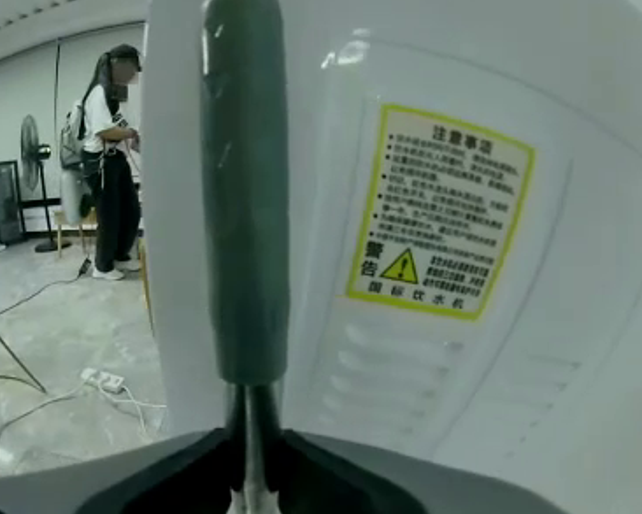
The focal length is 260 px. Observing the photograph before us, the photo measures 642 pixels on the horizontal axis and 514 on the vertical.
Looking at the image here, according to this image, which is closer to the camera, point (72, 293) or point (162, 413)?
point (162, 413)

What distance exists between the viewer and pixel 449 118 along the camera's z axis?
0.095 meters

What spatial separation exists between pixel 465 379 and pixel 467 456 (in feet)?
0.243

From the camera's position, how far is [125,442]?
52.0 cm

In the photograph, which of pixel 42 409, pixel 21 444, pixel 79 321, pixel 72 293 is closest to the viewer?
pixel 21 444

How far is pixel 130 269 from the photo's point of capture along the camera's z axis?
1733 millimetres

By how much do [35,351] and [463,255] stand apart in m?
1.495

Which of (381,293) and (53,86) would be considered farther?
(53,86)

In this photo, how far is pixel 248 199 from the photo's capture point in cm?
7.7

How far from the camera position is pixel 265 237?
8.0cm

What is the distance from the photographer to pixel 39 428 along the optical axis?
1.368ft

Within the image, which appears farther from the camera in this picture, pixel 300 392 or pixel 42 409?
pixel 42 409

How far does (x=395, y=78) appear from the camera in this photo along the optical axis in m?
0.092

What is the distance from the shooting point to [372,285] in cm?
11.3

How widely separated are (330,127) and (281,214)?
4.1 cm

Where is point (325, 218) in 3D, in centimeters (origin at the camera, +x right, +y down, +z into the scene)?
(0.2, -1.5, 10.7)

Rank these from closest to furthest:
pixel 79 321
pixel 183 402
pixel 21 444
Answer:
pixel 183 402, pixel 21 444, pixel 79 321

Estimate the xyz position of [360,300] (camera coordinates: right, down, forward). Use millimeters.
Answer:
(17, 18, 115)

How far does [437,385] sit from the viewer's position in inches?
5.00

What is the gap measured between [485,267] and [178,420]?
0.199 m

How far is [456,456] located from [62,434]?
100.6 cm

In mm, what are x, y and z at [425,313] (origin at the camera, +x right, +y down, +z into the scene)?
(46, 23, 115)

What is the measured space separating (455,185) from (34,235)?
14.386 ft
